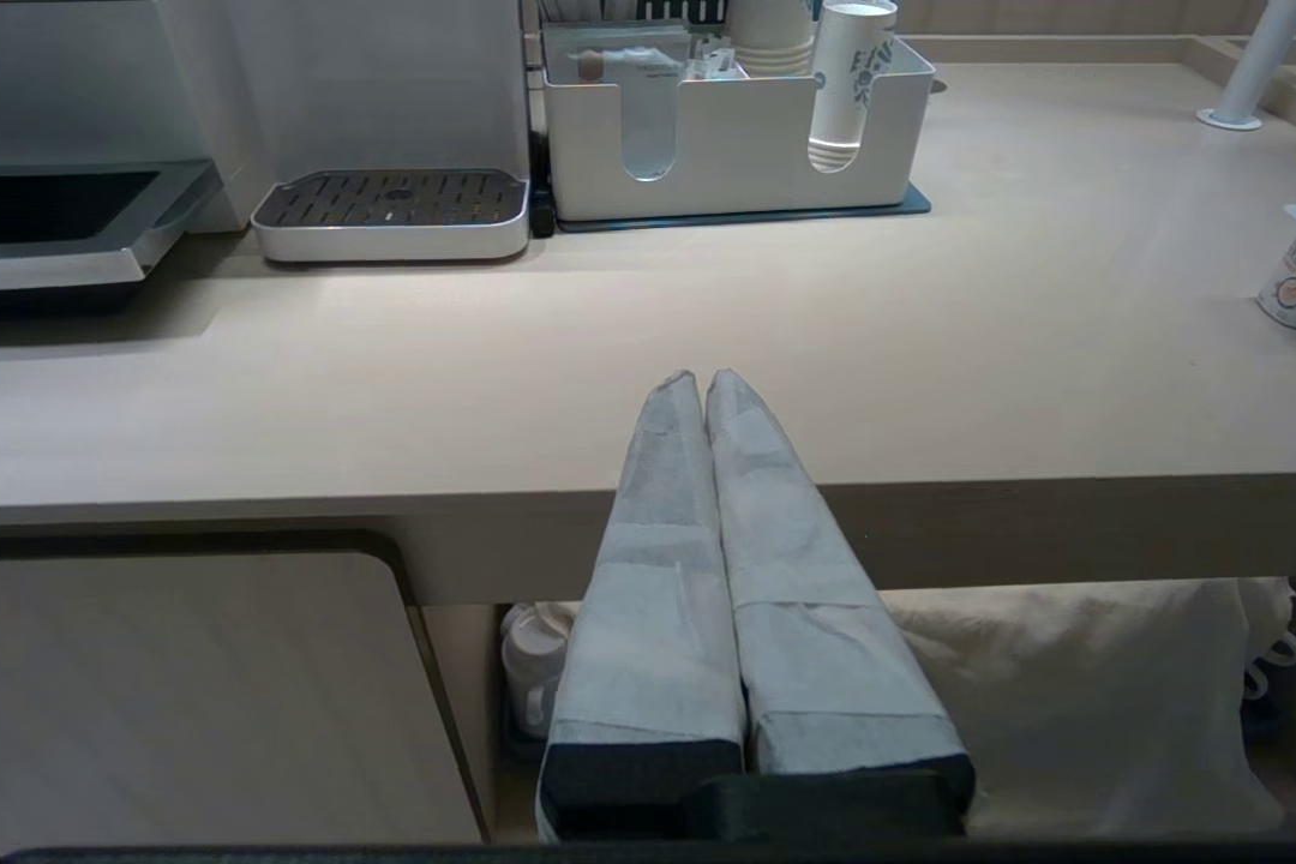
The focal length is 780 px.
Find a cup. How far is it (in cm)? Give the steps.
Position in the image: (856, 37)
Edge pixels: (813, 66), (875, 75)
Apparent size = √((875 - 813)² + (75 - 66)²) = 63 px
True size ≈ 4.5 cm
Distance = focal length × true size / apparent size = 780 × 4.5 / 63 = 55.7 cm
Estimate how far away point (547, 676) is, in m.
0.702
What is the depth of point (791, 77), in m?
0.580
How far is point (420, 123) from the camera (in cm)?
57.7
